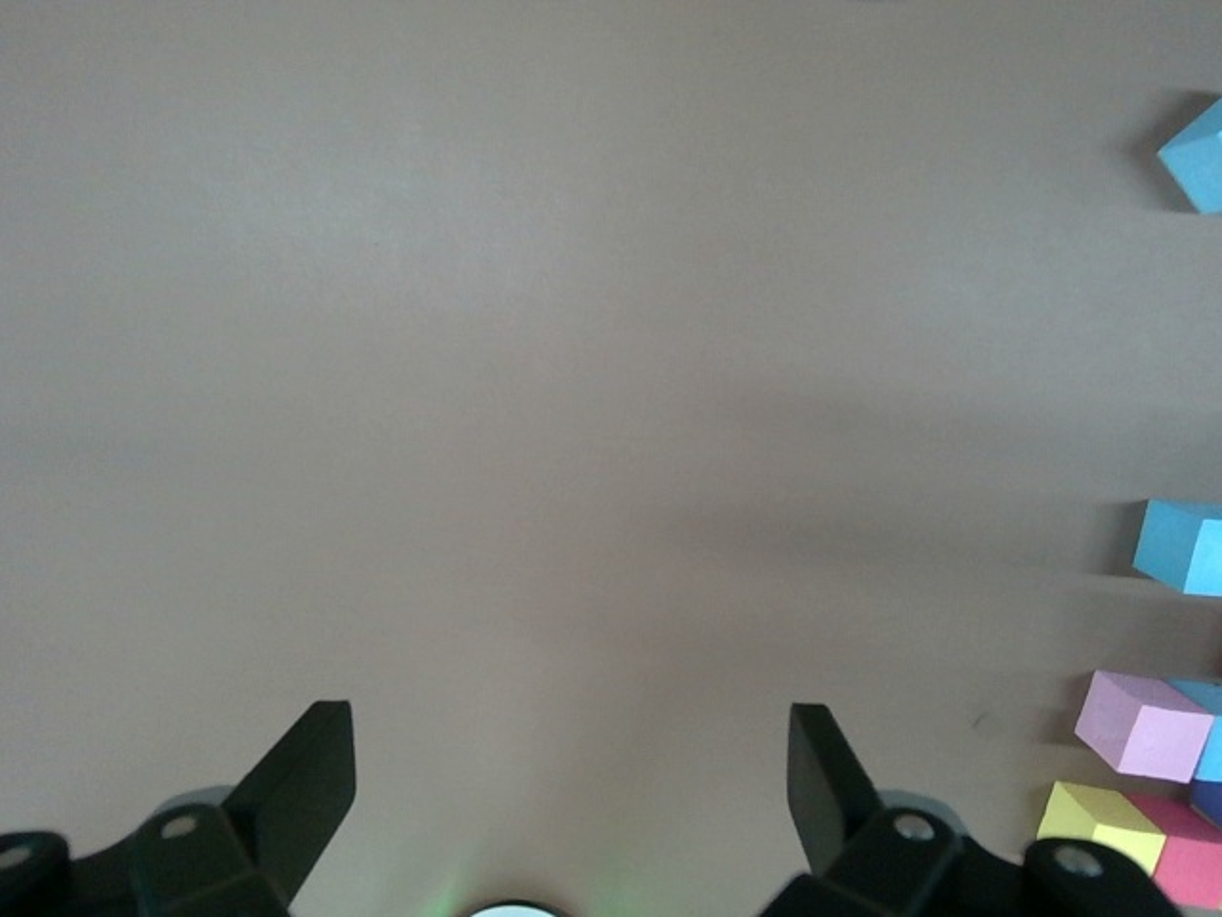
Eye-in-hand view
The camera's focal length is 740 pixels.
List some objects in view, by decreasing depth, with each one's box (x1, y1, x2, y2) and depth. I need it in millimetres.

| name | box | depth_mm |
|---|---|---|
| yellow cube | [1037, 781, 1167, 875] | 643 |
| light purple cube | [1075, 671, 1214, 783] | 587 |
| light blue cube | [1134, 501, 1222, 596] | 574 |

